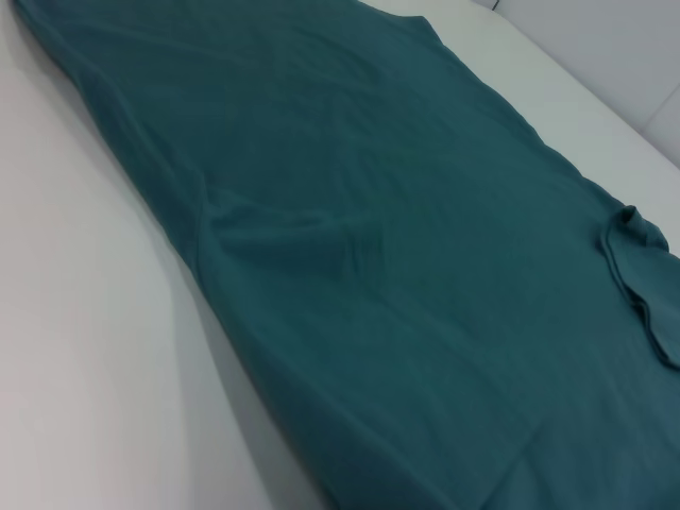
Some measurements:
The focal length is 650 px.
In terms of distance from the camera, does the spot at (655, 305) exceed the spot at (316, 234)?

Yes.

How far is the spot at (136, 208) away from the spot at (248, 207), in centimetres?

Around 5.9 centimetres.

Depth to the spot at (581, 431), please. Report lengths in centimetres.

Around 33.5 centimetres.

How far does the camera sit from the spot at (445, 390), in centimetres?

Around 30.6 centimetres.

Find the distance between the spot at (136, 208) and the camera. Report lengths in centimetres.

Around 30.8 centimetres.

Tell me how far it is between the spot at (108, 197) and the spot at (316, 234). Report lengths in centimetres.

Around 10.7 centimetres.

